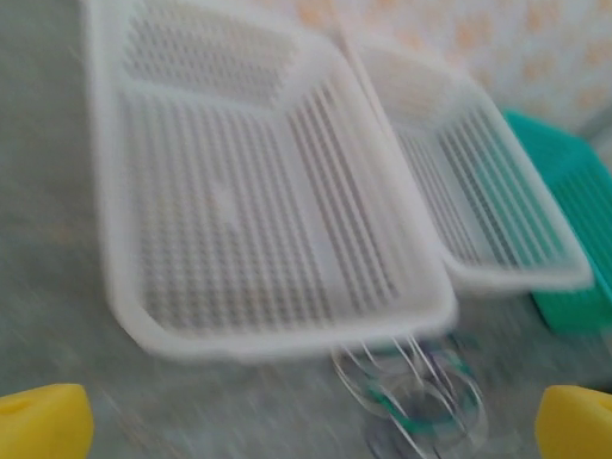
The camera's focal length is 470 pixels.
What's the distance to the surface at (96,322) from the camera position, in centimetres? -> 32.8 centimetres
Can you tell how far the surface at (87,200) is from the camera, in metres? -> 0.378 metres
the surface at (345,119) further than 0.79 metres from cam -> No
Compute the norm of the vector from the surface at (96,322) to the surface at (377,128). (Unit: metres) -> 0.304 metres
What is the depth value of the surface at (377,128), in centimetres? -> 46.2 centimetres
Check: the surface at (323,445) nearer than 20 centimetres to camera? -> No
